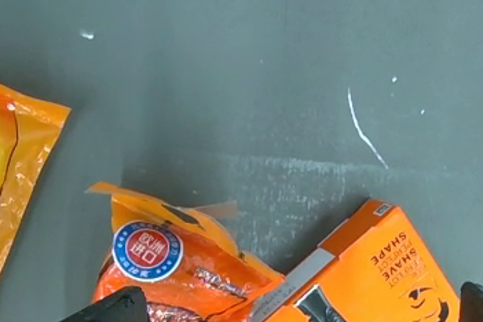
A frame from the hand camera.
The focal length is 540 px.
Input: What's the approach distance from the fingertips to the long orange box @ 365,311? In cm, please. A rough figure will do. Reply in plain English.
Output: The long orange box @ 365,311: 4 centimetres.
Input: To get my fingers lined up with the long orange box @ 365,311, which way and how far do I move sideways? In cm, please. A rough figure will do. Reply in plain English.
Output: Probably 3 centimetres to the right.
